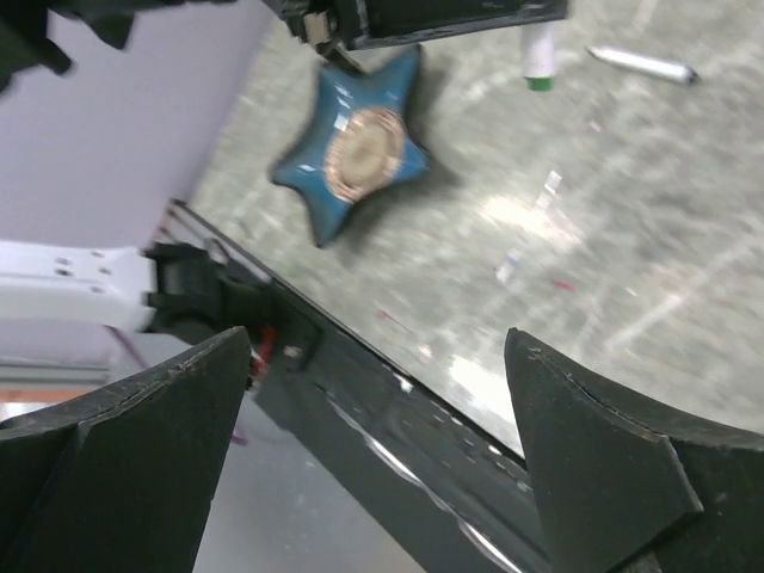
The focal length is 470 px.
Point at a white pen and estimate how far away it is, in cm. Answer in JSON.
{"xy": [677, 72], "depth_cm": 34.0}
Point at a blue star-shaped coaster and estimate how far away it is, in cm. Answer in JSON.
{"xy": [356, 149], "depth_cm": 50.8}
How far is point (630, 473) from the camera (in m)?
0.072
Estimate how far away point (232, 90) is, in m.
0.702
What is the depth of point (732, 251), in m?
0.303
